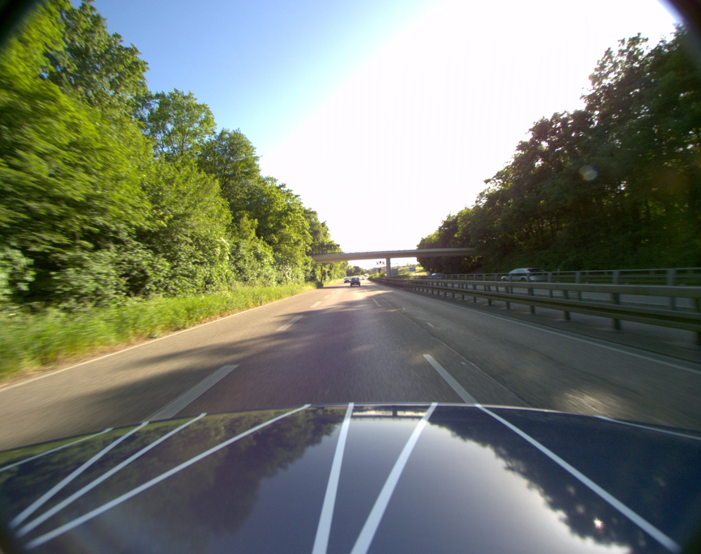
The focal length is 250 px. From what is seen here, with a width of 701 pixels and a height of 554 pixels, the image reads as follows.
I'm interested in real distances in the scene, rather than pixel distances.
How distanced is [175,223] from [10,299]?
19.3 ft

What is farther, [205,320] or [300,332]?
[205,320]

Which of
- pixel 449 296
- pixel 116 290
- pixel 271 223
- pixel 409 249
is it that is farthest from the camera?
pixel 409 249

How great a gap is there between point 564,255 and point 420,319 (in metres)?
28.3

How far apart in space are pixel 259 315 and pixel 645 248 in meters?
30.5

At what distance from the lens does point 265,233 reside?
29.8 meters

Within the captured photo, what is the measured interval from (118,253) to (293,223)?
68.2 feet

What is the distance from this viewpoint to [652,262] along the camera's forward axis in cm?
1940

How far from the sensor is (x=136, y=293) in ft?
33.5

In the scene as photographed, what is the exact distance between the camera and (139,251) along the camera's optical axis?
10.6 meters

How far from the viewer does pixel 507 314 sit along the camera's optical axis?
9.36 meters

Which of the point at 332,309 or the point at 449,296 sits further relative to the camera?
the point at 449,296

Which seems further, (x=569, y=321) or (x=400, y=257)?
(x=400, y=257)

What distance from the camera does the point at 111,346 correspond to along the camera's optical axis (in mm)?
5954

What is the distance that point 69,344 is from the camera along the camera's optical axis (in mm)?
5028

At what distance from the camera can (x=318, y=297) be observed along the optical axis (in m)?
20.4

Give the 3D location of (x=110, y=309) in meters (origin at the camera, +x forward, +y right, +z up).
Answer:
(8.06, -7.92, -0.98)

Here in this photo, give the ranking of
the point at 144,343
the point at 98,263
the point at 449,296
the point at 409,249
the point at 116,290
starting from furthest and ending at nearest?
the point at 409,249, the point at 449,296, the point at 116,290, the point at 98,263, the point at 144,343

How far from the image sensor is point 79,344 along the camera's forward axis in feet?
17.0

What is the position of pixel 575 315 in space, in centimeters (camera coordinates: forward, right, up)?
(626, 568, -90)

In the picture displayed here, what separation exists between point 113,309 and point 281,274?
1886 cm

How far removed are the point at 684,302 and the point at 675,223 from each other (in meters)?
23.1

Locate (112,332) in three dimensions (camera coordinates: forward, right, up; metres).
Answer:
(6.11, -5.95, -1.30)
